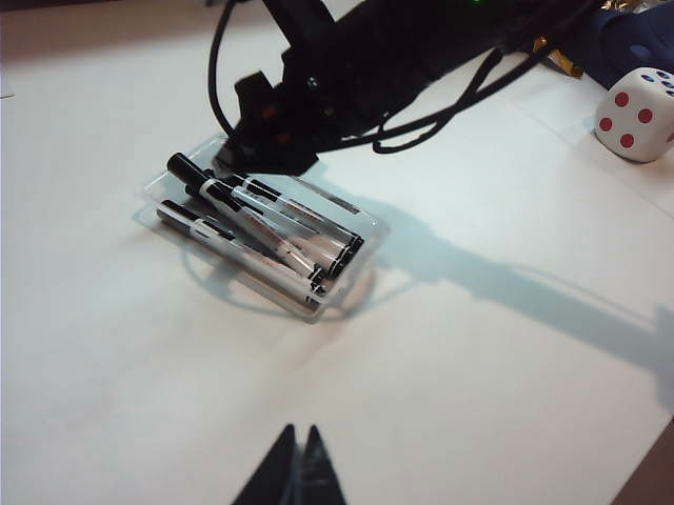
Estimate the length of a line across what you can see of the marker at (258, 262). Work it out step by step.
Actual size ≈ 12.4 cm
Edges: (167, 210), (311, 293)
Size in pixels = √((311 − 167)² + (293 − 210)²) = 166 px
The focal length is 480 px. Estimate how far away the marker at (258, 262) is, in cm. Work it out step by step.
Depth = focal length × actual size ÷ size in pixels = 480 × 12.4 ÷ 166 = 35.9 cm
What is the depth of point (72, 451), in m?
0.258
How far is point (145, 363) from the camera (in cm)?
29.8
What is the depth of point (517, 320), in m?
0.381
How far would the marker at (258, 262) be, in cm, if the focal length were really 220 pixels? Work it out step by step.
Depth = focal length × actual size ÷ size in pixels = 220 × 12.4 ÷ 166 = 16.4 cm
